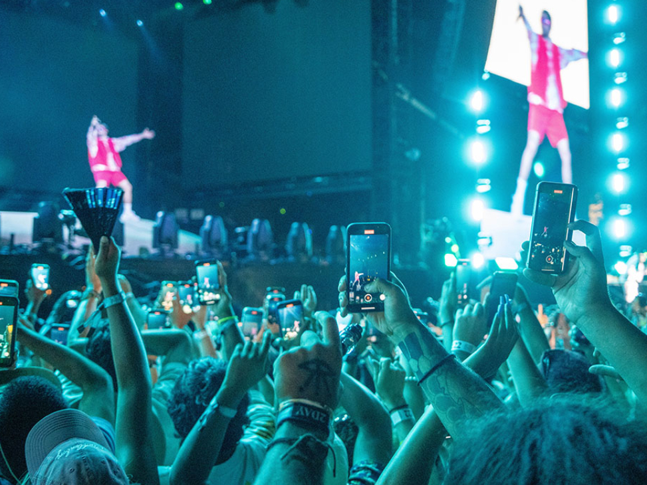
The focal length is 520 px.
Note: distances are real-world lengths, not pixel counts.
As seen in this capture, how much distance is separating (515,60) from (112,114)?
10.2m

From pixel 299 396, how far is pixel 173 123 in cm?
1566

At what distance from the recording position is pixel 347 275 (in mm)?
1722

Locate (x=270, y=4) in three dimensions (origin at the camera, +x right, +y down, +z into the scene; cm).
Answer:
(-131, -595, 1307)

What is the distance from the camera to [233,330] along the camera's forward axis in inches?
89.2

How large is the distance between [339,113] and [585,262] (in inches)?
446

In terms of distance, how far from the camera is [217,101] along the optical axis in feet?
47.1

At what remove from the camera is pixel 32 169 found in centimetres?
1294

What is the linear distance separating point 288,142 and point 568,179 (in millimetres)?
6683

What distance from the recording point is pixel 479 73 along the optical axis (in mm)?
9963

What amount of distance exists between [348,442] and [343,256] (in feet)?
27.0

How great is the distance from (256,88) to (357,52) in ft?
10.4

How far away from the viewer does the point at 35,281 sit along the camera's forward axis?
4091 mm

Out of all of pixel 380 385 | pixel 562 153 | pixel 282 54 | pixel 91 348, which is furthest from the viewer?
pixel 282 54

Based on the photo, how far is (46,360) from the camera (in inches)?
81.7

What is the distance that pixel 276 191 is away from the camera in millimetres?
13734

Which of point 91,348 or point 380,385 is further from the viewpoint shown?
point 91,348

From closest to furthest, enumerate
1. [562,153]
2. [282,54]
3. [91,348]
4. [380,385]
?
[380,385] → [91,348] → [562,153] → [282,54]

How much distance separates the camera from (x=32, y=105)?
12873 mm

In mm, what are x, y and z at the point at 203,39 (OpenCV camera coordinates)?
(-3304, -5636, 14629)

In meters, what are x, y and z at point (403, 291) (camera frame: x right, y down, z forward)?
(0.24, 0.14, 1.51)

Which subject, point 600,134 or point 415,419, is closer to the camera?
point 415,419
